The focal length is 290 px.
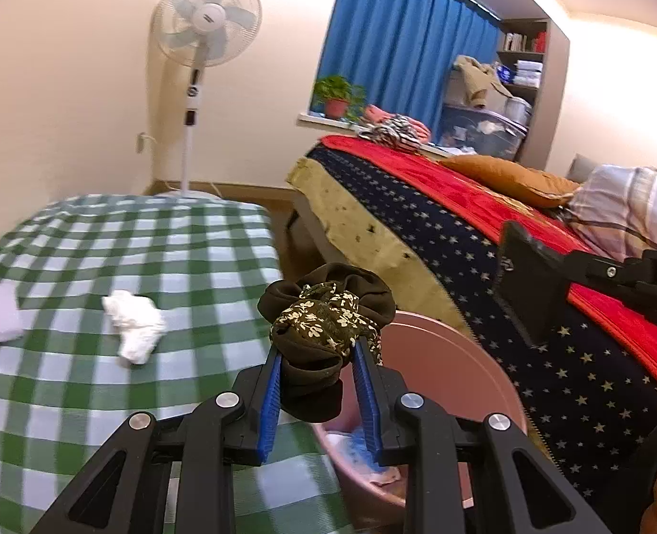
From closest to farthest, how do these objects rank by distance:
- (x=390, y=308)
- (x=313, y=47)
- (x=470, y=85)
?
(x=390, y=308) → (x=313, y=47) → (x=470, y=85)

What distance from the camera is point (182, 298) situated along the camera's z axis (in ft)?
0.912

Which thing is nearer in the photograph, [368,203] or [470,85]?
[368,203]

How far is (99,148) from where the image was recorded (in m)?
0.617

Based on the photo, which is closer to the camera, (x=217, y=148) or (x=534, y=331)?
(x=534, y=331)

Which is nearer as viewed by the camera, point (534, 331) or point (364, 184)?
point (534, 331)

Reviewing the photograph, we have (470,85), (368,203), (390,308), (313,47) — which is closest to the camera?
(390,308)

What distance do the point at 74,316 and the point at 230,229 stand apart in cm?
26.7

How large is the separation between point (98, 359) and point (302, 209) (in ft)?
3.171

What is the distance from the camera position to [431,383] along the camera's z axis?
14.40 inches

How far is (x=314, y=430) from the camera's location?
0.194 meters

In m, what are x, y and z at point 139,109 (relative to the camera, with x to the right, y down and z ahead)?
(-0.759, -0.646, 0.885)

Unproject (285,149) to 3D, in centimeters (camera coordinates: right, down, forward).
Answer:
(-22.6, -63.1, 148.5)

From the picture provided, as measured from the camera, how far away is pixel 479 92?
1.773m

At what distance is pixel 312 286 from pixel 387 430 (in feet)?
0.279

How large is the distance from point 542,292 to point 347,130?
1586 mm

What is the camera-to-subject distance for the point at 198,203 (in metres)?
0.477

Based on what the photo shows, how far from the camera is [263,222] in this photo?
47.3 cm

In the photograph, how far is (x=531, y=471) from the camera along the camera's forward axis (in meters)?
0.045

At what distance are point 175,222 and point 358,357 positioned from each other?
418mm

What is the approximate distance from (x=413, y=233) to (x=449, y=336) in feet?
0.636

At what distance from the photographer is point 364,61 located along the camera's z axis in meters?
1.840

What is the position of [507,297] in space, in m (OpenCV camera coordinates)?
(0.133, 0.022, 0.188)
